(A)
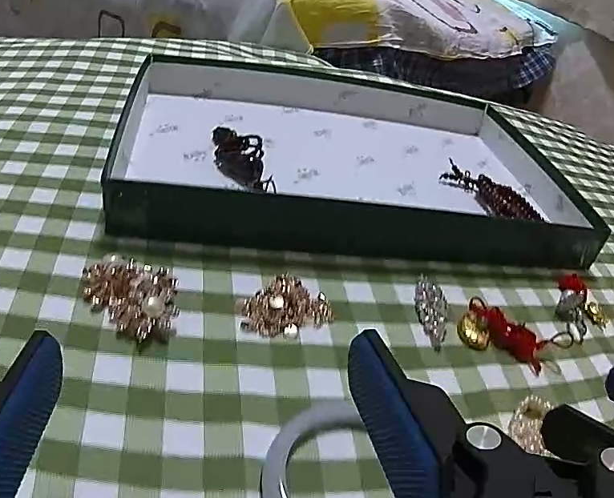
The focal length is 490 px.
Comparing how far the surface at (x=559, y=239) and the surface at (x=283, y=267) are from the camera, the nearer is the surface at (x=283, y=267).
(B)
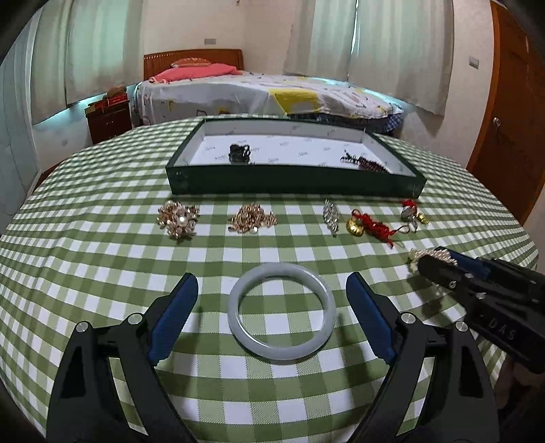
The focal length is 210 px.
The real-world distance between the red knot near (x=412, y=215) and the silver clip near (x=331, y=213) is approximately 112 mm.
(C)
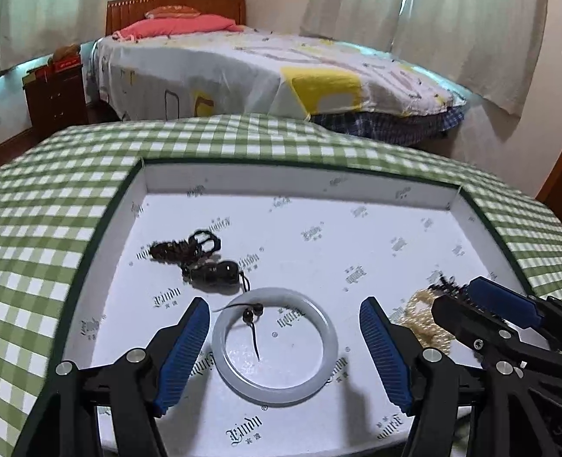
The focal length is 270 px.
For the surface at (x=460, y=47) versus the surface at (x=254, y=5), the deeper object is the surface at (x=254, y=5).
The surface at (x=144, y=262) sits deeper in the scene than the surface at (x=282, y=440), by 66 mm.
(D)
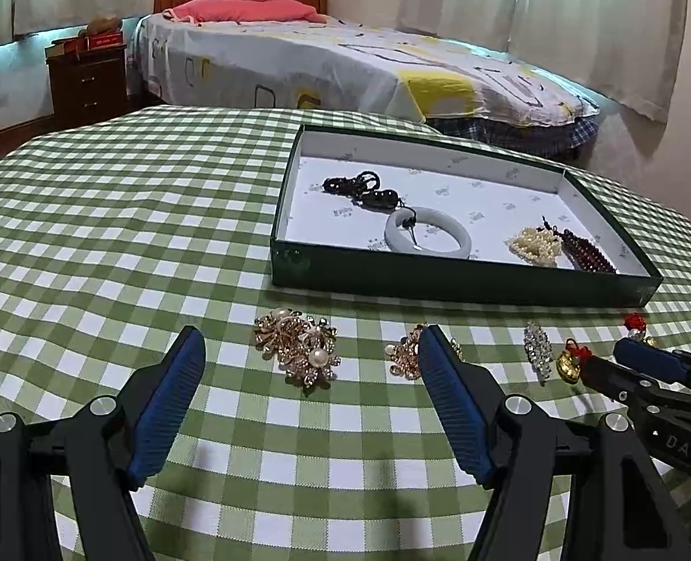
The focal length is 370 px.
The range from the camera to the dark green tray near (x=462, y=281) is 222 mm.
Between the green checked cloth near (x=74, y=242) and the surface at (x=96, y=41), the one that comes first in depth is the green checked cloth near (x=74, y=242).
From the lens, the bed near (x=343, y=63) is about 607 mm away.
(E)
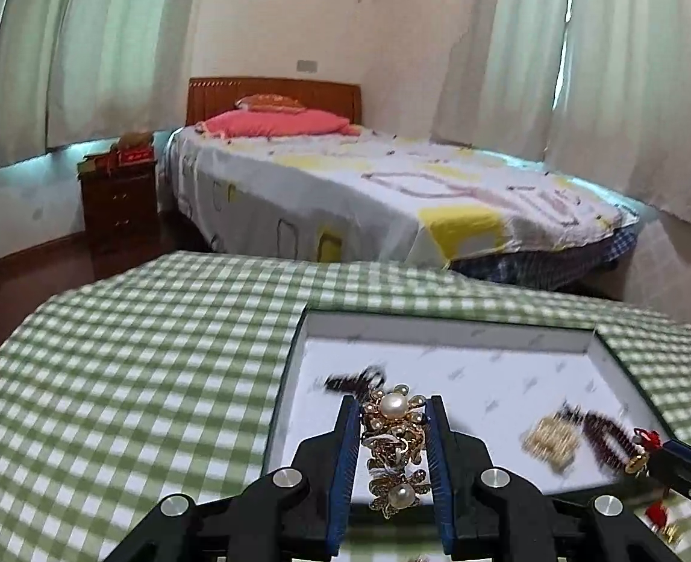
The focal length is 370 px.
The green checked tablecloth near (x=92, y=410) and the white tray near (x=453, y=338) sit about 358 mm from each other.
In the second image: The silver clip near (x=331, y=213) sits 200 mm from the camera.
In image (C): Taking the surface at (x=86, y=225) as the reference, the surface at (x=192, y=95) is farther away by 379 mm.
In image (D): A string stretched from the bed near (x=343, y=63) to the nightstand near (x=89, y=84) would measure 1678 mm.
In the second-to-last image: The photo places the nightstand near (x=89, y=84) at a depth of 1391 mm.
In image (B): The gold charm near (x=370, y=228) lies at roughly 187 mm from the camera.
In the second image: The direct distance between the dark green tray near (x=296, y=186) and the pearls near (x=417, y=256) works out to 142 mm.
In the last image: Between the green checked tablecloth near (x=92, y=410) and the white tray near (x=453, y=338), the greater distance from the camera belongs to the white tray.
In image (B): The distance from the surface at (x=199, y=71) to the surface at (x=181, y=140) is 1907 mm.
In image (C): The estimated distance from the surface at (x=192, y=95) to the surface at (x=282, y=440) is 663 mm.
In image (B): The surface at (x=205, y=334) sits 110 mm from the camera.
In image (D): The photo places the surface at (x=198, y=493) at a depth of 124 mm.
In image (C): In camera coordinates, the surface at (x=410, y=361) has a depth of 70 mm.
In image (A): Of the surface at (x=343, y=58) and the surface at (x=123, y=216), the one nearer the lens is the surface at (x=123, y=216).
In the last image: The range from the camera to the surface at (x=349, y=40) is 2524 mm.
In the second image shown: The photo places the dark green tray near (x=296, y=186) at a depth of 225 mm.
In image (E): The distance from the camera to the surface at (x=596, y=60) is 1240 mm.
